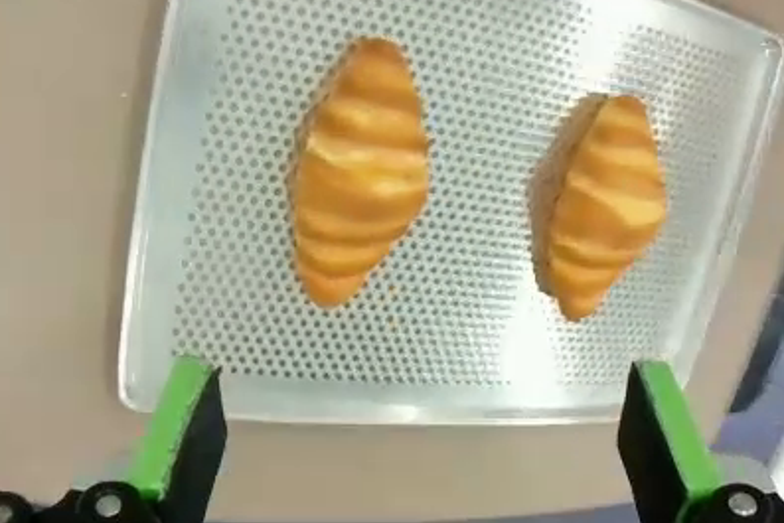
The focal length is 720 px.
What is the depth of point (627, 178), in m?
0.411
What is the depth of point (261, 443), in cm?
42.8
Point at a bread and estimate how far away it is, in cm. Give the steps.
Pixel: (362, 168)
Endpoints: (359, 40), (359, 289)
Apparent size = 289 - 40 = 249 px
Real size ≈ 13.2 cm
Distance from the camera = focal length · real size / apparent size = 720 · 13.2 / 249 = 38.2 cm
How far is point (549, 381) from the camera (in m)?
0.488
